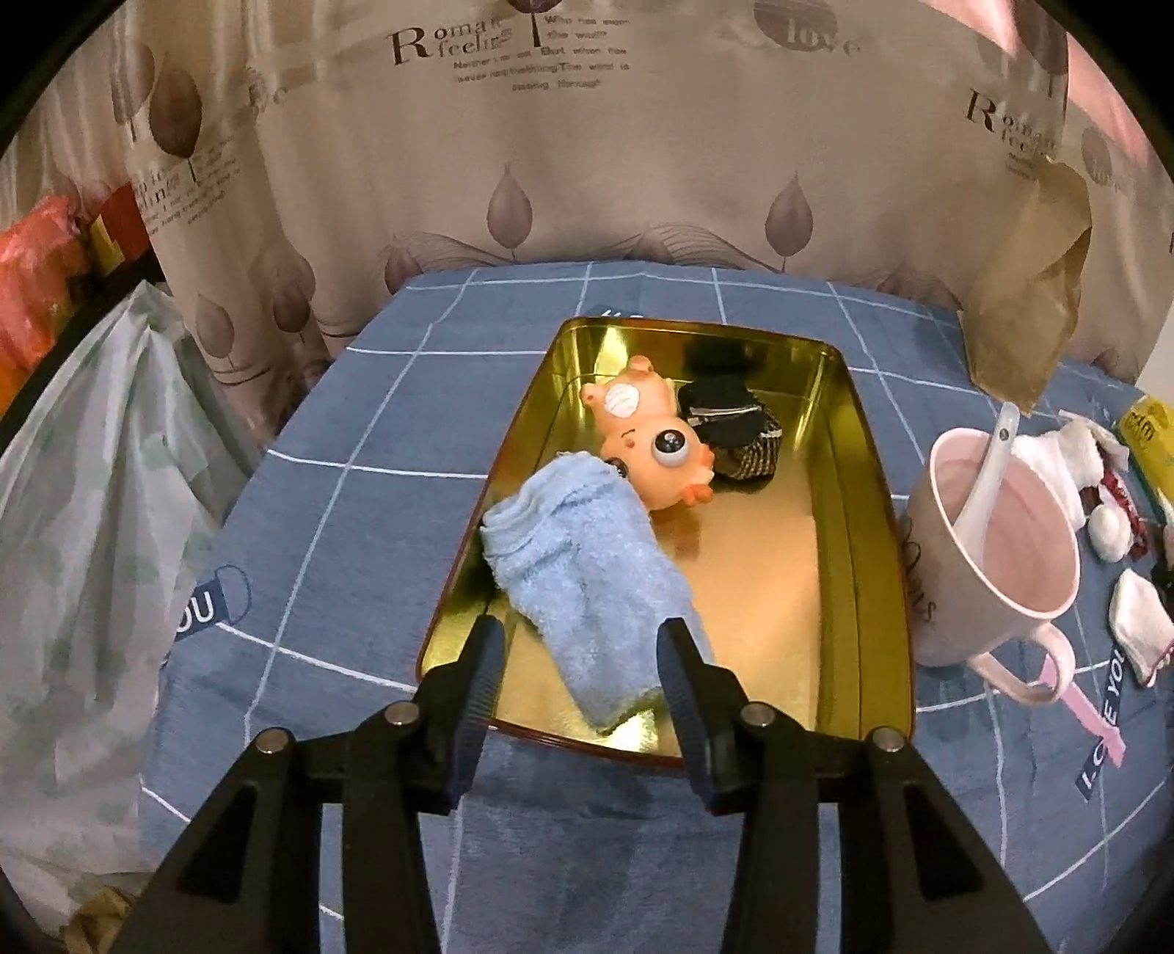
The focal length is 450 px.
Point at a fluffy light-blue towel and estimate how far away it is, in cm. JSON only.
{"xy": [577, 558], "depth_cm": 17.8}
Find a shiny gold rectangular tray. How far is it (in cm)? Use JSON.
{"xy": [789, 564], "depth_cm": 20.5}
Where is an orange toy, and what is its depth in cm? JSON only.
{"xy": [650, 445], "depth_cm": 19.9}
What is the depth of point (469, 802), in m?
0.15
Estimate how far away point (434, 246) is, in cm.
41.9
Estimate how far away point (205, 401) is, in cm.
47.5
